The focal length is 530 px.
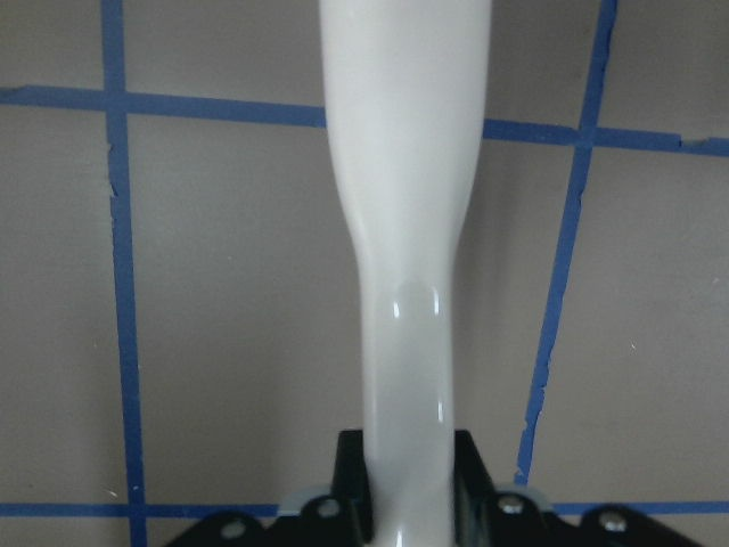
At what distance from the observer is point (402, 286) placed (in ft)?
0.411

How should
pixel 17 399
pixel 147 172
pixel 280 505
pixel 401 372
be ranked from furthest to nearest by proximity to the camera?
pixel 280 505 → pixel 17 399 → pixel 147 172 → pixel 401 372

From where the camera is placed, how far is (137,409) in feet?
0.996

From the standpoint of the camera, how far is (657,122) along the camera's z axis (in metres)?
0.283

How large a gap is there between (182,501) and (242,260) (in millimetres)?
159

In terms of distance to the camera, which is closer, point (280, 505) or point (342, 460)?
point (342, 460)

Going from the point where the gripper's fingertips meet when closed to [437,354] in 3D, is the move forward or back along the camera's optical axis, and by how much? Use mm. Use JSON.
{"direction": "back", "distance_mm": 31}

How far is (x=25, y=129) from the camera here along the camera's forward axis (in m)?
0.256

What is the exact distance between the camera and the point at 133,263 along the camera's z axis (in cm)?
28.0

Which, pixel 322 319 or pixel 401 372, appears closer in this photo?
pixel 401 372

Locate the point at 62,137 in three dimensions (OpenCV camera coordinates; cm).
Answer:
(-15.3, -6.5, 25.9)

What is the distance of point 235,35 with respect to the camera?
0.829 feet

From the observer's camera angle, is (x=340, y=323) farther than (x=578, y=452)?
No

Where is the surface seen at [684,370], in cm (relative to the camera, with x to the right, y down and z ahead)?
(19.6, 6.3, 32.9)

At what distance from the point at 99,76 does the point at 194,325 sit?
13.4 centimetres

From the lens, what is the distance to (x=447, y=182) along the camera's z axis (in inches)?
4.91

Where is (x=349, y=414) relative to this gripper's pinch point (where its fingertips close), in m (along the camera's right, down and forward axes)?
(-0.024, 0.027, 0.156)

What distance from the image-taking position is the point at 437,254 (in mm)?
126

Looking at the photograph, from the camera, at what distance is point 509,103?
27.3cm

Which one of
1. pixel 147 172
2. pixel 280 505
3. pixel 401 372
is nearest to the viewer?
pixel 401 372

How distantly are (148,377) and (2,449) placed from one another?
0.097 meters

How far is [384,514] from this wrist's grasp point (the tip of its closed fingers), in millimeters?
30

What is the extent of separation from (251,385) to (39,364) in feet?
0.381

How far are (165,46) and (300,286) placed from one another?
136 mm

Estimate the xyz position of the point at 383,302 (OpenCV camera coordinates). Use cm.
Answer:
(0.3, 0.8, 12.7)

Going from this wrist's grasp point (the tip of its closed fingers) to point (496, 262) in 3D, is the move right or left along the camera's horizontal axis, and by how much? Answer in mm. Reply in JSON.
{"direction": "right", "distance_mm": 60}

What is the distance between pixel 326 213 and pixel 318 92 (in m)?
0.061
